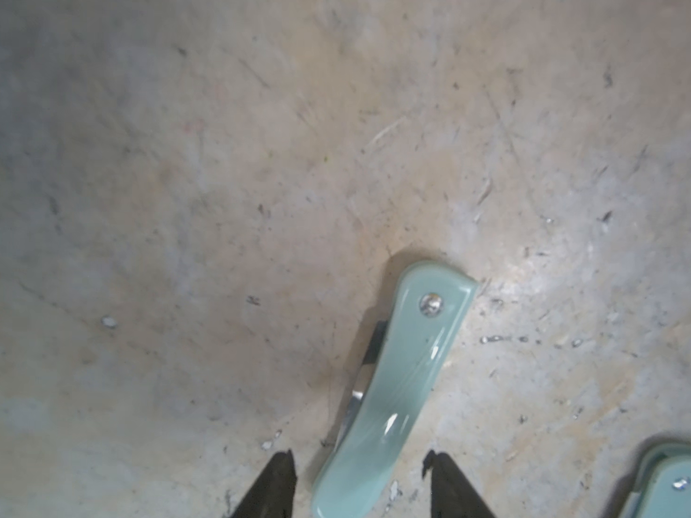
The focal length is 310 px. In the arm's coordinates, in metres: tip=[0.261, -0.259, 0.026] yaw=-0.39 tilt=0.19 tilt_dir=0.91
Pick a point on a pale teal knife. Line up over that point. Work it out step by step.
Pale teal knife: pixel (398, 390)
Spot straight below the gripper: (350, 433)
Error right in the picture ≈ 0.016 m
Error up in the picture ≈ 0.015 m
Picture right, in the arm's axes = (cos(yaw), sin(yaw)) = (cos(-0.39), sin(-0.39)) = (0.925, -0.380)
Picture up, in the arm's axes = (-sin(yaw), cos(yaw)) = (0.380, 0.925)
Move = error right * picture right + error up * picture up = 0.016 * (0.925, -0.380) + 0.015 * (0.380, 0.925) = (0.021, 0.008) m
Goal = tip + move = (0.261, -0.259) + (0.021, 0.008) = (0.282, -0.251) m
Length of the move = sqrt(0.021^2 + 0.008^2) = 0.022 m
Lined up before moving (within 0.02 m)? 0.022 >= 0.02, so no
